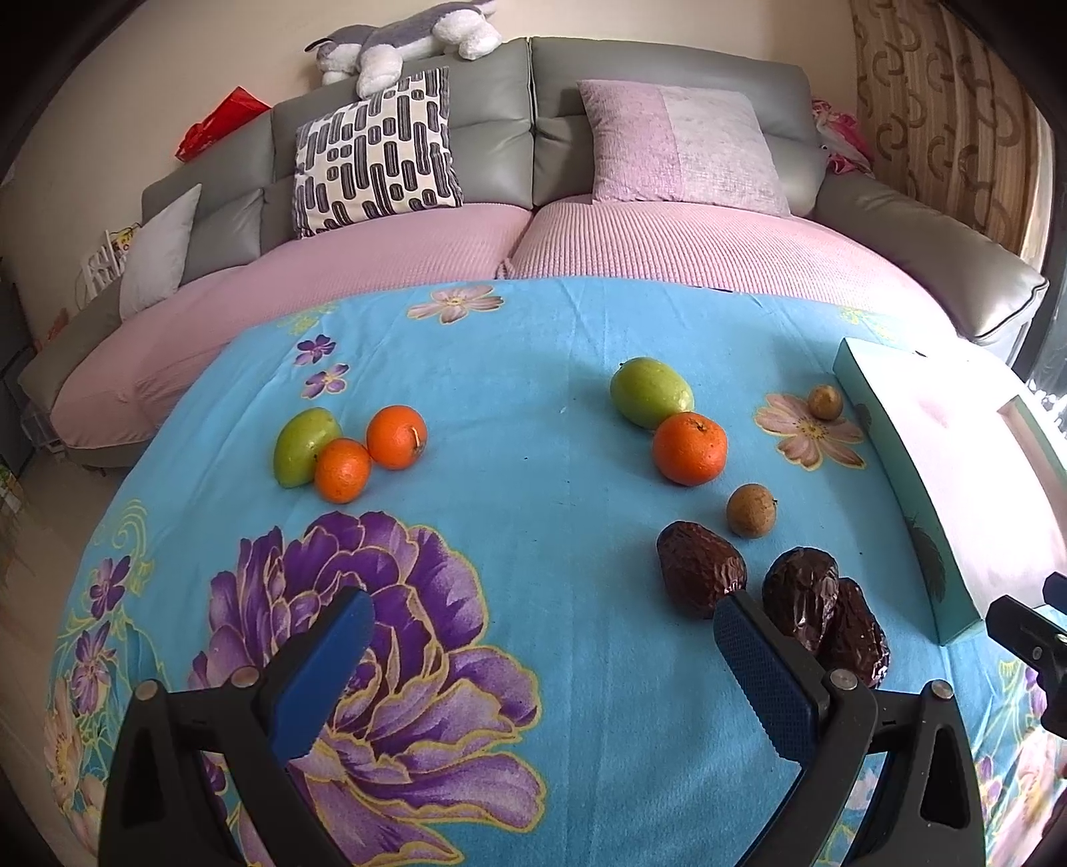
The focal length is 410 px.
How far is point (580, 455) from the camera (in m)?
0.222
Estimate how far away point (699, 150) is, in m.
0.560
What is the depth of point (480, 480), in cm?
21.4
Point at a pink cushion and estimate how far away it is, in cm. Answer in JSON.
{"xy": [675, 242], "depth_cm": 44.4}
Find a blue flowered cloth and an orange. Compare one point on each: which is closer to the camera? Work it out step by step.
Blue flowered cloth: at (531, 709), depth: about 13.4 cm
Orange: at (687, 443), depth: about 18.9 cm
Depths: 13.4 < 18.9
Closer to the camera: blue flowered cloth
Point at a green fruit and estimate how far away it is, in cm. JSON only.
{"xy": [650, 393], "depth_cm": 21.6}
